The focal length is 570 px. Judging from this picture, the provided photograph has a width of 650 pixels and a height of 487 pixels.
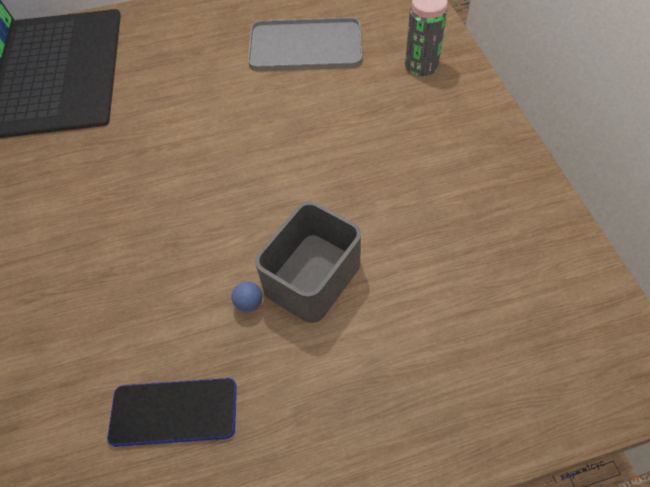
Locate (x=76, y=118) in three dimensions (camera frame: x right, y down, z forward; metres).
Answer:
(-0.432, -0.216, 0.993)

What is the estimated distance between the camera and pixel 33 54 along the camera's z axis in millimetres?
1088

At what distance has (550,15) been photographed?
1140 mm

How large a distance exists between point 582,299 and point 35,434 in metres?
0.740

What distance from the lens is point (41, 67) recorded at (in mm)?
1068

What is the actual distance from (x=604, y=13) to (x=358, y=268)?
646 millimetres

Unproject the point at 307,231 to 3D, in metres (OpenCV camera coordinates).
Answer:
(-0.026, -0.017, 0.842)

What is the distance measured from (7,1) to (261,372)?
0.917 metres

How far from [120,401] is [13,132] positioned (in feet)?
1.780

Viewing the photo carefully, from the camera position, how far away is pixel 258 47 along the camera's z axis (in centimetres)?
108.8

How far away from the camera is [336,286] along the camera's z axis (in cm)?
76.6

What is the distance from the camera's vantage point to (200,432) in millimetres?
701

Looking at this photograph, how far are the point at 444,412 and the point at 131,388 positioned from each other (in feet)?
1.309

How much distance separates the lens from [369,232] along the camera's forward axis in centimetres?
85.5

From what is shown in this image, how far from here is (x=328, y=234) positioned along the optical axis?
826mm

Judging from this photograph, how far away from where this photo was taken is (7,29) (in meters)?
1.117

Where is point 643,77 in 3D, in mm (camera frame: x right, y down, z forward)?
(531, -276, 936)

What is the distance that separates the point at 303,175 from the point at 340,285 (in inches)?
8.80
